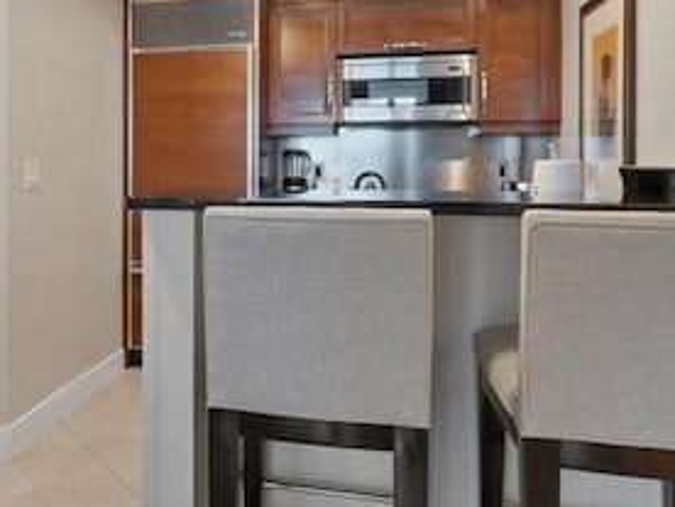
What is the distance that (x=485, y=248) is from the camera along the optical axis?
6.25 ft

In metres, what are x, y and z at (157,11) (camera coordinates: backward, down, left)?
(-3.97, -1.37, 1.02)

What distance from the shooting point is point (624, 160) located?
2969mm

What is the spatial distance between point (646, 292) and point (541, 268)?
16cm

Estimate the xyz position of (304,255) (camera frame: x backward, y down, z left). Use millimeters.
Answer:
(-1387, 2, 69)

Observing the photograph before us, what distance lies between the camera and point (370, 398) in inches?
56.5

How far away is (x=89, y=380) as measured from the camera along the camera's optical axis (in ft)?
11.7

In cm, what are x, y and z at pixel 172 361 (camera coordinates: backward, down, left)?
(-173, 25, 40)

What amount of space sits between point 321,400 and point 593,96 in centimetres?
250

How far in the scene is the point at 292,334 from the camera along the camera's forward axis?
1.42 m

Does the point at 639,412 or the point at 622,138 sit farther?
the point at 622,138

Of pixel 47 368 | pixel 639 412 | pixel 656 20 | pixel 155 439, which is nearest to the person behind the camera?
pixel 639 412

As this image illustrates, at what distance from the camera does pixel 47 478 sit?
262 centimetres

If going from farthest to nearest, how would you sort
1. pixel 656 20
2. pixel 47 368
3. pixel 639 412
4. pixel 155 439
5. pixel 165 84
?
pixel 165 84 > pixel 47 368 > pixel 656 20 > pixel 155 439 > pixel 639 412

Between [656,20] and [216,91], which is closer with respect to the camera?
[656,20]

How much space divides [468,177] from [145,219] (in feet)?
9.59

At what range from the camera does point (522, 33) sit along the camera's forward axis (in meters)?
4.21

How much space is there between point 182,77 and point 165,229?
8.29 feet

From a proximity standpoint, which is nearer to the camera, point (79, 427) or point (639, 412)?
point (639, 412)

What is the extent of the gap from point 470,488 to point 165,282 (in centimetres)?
91

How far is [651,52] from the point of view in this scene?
8.76 feet

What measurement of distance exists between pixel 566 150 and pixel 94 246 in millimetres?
2514

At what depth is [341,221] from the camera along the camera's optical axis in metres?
1.37
